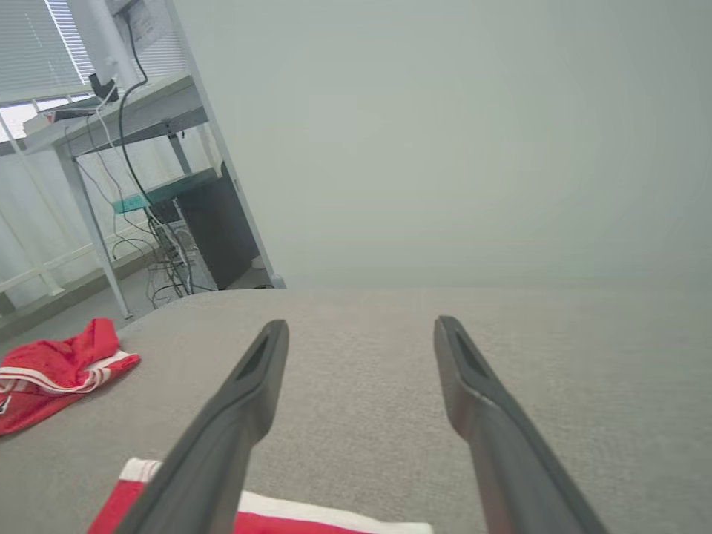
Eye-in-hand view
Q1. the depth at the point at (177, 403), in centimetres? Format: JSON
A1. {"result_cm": 33.8}

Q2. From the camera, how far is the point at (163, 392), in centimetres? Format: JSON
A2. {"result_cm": 36.4}

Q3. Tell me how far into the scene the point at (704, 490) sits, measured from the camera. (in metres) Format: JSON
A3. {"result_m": 0.167}

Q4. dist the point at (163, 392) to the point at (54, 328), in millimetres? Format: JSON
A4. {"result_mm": 2230}

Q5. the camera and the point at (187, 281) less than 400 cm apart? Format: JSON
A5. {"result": true}

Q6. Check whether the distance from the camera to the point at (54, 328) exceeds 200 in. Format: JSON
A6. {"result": false}

